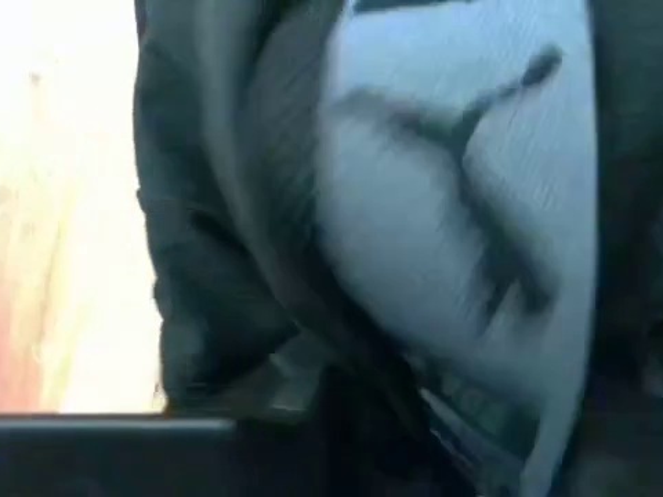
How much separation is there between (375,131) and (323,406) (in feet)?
0.142

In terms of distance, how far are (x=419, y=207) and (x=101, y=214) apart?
0.081m

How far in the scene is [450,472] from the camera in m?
0.080

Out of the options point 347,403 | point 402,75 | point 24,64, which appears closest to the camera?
point 402,75

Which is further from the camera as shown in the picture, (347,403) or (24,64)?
(24,64)

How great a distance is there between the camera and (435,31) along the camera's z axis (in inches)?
2.31

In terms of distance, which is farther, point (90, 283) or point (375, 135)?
point (90, 283)

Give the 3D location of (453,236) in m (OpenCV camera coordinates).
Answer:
(0.017, -0.002, 0.062)

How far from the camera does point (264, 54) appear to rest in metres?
0.071

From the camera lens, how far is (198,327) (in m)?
0.094

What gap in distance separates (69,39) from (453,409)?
4.28 inches

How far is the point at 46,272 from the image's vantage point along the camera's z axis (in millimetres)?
112

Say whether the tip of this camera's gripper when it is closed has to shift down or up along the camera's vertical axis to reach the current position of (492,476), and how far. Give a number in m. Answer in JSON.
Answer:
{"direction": "down", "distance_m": 0.020}

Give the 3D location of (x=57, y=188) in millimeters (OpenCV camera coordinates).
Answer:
(-63, -14, 108)

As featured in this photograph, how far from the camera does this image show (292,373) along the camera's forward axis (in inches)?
2.78

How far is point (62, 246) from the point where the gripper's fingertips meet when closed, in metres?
0.085

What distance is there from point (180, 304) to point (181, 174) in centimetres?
2.7

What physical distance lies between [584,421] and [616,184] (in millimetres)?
34

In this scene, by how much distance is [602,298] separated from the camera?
0.070m

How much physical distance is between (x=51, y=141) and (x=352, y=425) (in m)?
0.091

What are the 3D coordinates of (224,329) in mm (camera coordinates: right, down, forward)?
(-22, 16, 92)

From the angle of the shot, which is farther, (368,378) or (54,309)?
(54,309)

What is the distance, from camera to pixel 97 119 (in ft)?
0.343

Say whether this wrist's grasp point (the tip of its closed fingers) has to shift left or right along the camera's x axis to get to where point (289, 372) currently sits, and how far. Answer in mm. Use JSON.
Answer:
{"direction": "left", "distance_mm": 25}

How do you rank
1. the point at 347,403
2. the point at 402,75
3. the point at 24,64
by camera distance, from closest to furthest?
1. the point at 402,75
2. the point at 347,403
3. the point at 24,64

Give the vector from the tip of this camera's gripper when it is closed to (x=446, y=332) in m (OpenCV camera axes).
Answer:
(-0.002, -0.008, -0.043)

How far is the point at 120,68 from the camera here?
0.102 meters
